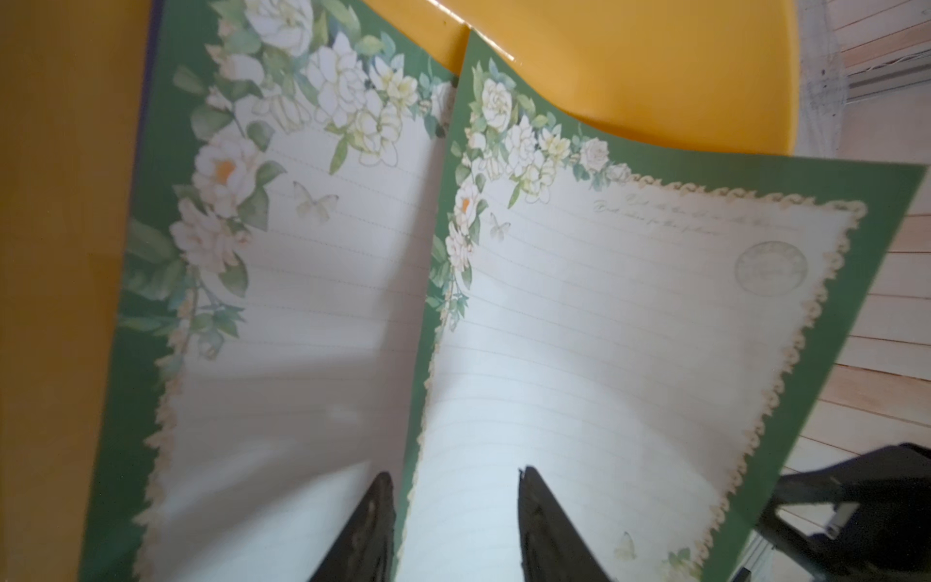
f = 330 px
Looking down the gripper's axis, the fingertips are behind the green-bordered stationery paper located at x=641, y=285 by 5.8 centimetres.
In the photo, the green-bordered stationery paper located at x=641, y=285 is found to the right of the gripper.
